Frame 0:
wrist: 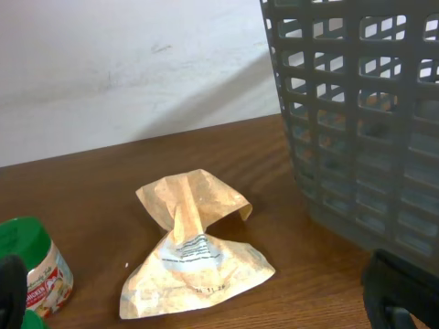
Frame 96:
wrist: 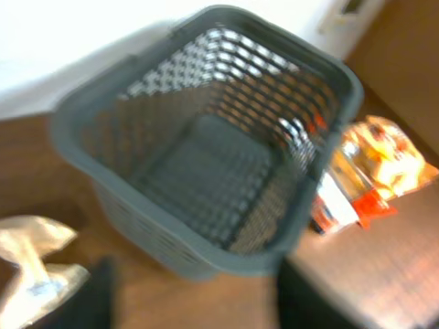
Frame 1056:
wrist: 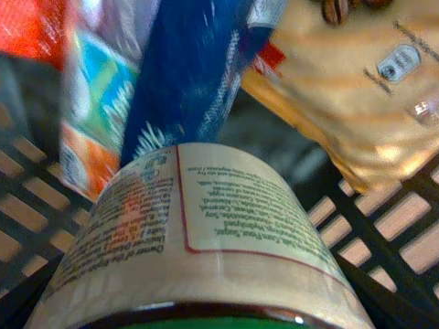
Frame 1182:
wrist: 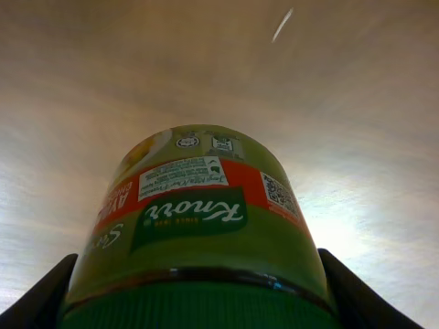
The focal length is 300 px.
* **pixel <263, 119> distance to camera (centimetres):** 19
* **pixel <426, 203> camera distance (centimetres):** 25
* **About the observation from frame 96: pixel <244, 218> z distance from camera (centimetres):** 59
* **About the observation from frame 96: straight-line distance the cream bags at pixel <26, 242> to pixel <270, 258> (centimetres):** 37
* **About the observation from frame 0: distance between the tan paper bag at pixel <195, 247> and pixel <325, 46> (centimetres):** 19
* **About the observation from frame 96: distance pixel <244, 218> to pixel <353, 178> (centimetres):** 29
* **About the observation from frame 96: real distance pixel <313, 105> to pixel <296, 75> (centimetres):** 7
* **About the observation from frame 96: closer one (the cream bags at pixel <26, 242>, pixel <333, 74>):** cream bags at pixel <26, 242>
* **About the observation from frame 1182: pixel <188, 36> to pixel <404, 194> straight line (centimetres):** 20
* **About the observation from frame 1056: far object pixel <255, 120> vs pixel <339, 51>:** pixel <255, 120>
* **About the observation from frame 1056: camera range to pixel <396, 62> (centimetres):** 12
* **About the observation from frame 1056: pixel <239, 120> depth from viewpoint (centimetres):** 21
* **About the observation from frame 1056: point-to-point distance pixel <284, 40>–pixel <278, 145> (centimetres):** 10
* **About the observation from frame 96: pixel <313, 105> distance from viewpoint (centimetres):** 59
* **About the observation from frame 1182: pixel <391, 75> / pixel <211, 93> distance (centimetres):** 11
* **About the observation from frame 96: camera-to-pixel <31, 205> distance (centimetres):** 53
